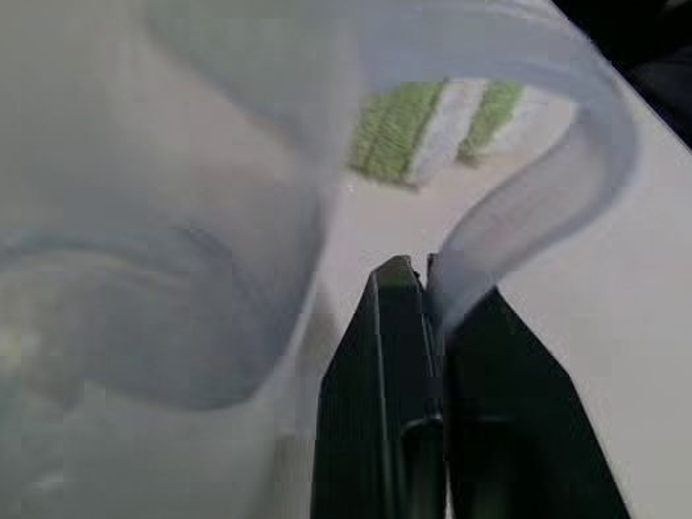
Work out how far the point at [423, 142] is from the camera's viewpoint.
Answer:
18.6 centimeters
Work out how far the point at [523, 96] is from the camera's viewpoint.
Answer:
20.7 centimeters
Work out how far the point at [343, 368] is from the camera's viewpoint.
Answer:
6.8 centimeters
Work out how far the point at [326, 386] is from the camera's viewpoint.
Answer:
6.8 centimeters
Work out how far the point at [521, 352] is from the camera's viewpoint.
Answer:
6.7 centimeters
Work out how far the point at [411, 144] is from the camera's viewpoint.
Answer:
18.5 centimeters
